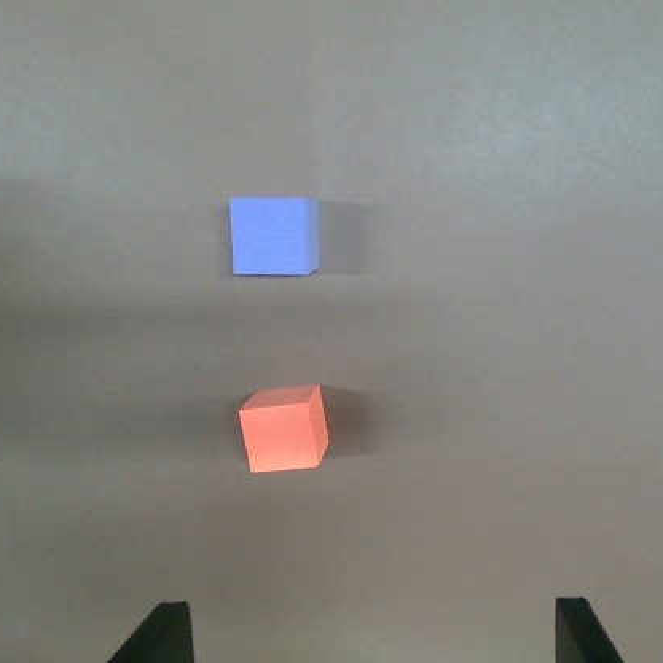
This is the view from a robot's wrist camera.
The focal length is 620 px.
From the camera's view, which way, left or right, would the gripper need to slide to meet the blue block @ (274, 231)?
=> Left
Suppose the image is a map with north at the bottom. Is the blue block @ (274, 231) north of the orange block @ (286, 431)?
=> No
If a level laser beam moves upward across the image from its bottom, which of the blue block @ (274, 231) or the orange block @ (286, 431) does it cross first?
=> The orange block
